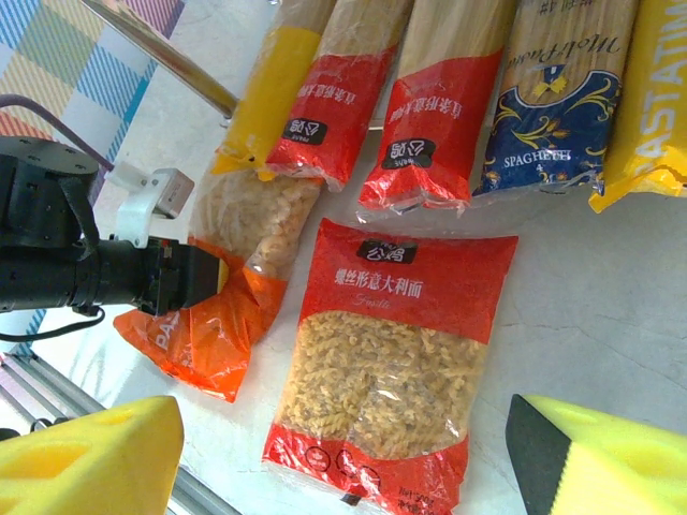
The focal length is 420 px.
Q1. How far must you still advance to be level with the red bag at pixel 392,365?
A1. About 0.185 metres

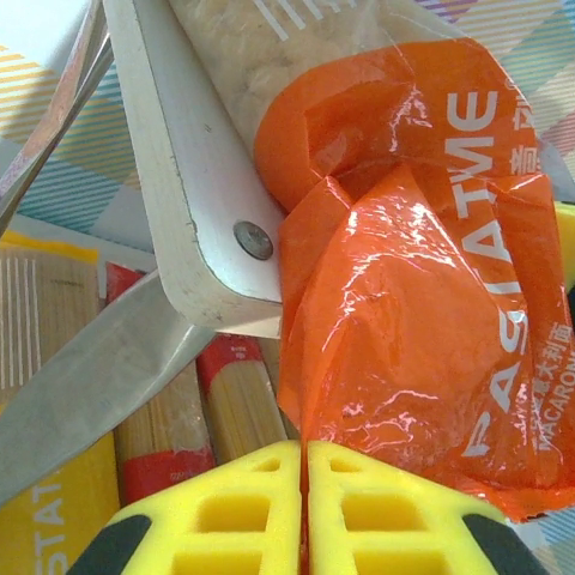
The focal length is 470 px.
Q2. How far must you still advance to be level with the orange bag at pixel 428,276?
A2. About 0.041 metres

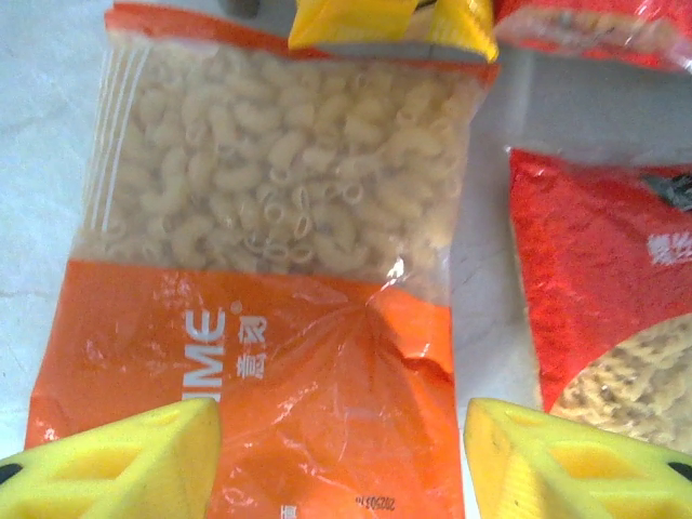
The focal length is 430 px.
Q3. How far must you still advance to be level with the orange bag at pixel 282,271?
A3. About 0.088 metres

